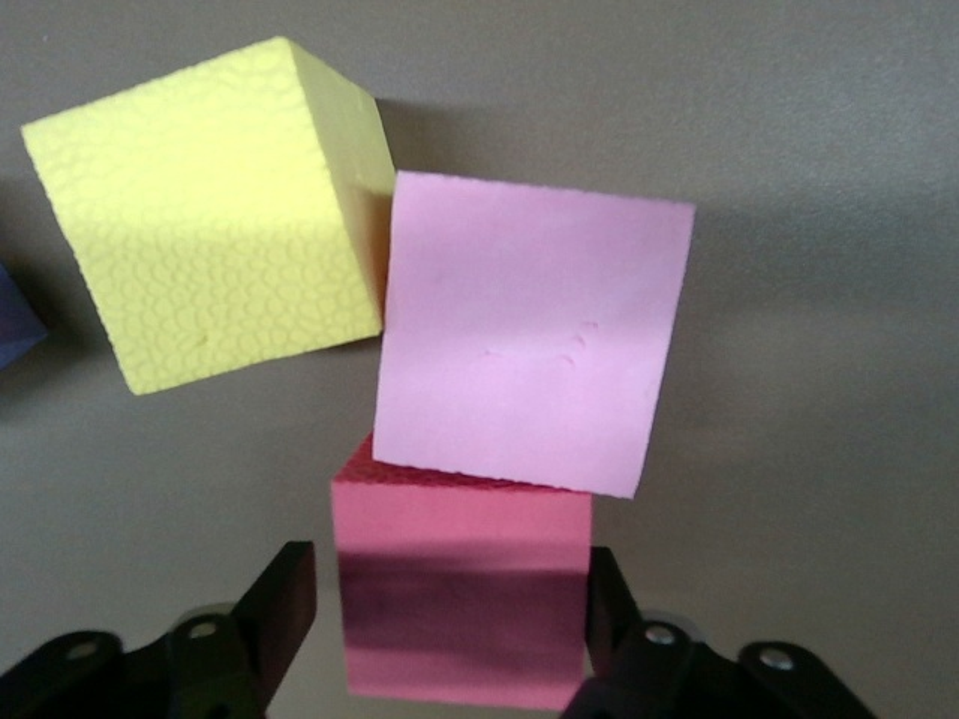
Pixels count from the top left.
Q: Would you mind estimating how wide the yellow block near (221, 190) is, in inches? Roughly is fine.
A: ~3 inches.
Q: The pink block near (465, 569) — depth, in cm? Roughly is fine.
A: ~14 centimeters.
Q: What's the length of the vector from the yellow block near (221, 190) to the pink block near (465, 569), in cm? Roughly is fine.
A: ~10 centimeters.
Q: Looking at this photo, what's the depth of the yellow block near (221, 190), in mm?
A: ~115 millimeters.
